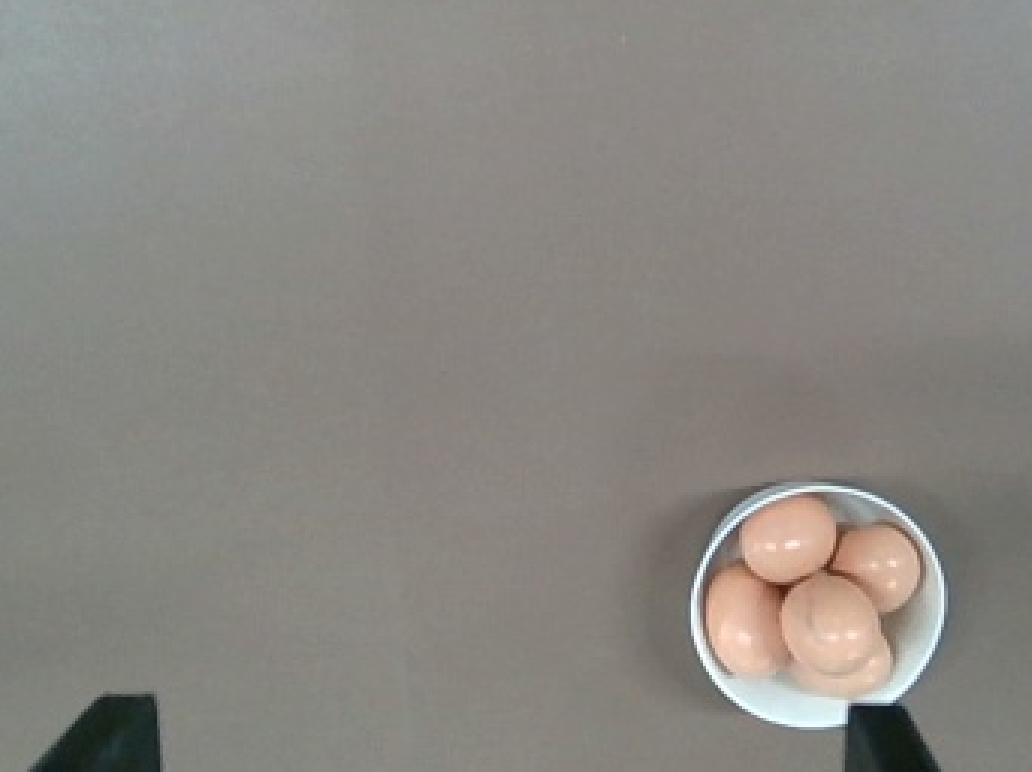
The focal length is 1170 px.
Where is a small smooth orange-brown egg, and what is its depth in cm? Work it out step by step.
Position in the image: (740, 607)
Opposite edges: (736, 564), (752, 678)
Span in pixels = √((752 - 736)² + (678 - 564)²) = 115 px
Real span ≈ 5.1 cm
Depth = focal length × real span / span in pixels = 1170 × 5.1 / 115 = 51.9 cm
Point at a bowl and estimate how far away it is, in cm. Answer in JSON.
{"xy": [915, 628], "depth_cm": 54.3}
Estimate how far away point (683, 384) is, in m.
0.565
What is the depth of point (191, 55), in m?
0.540
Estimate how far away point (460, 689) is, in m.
0.583
